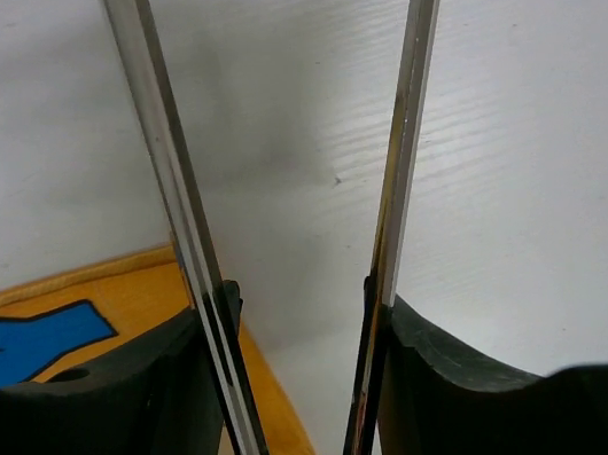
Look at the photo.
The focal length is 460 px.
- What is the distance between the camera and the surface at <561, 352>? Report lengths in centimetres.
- 25.6 centimetres
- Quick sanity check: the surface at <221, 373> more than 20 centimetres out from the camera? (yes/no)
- no
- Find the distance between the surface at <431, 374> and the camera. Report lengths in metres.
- 0.071 metres
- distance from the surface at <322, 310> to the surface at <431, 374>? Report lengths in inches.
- 5.6 inches
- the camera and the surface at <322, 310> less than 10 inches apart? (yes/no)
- yes
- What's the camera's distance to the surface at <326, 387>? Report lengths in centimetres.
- 24.2 centimetres
